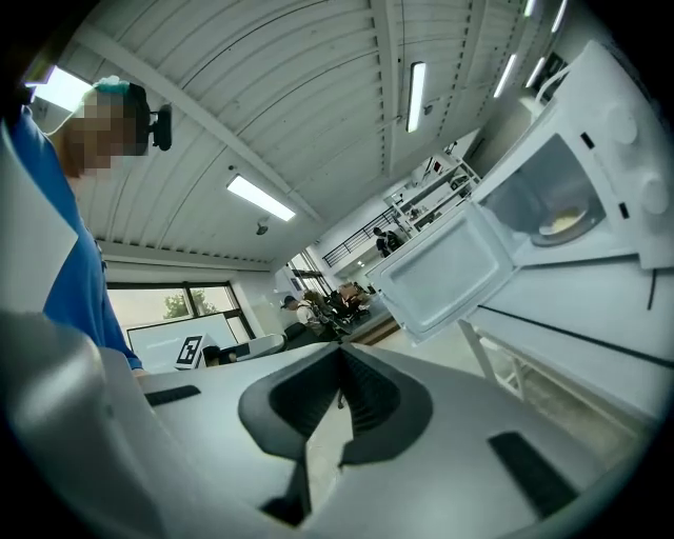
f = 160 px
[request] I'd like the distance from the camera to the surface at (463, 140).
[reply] 9.5 ft
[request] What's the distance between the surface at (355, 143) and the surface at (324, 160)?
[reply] 1.9 ft
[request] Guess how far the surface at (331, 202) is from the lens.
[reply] 10.6 ft
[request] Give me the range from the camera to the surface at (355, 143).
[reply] 6.9 ft
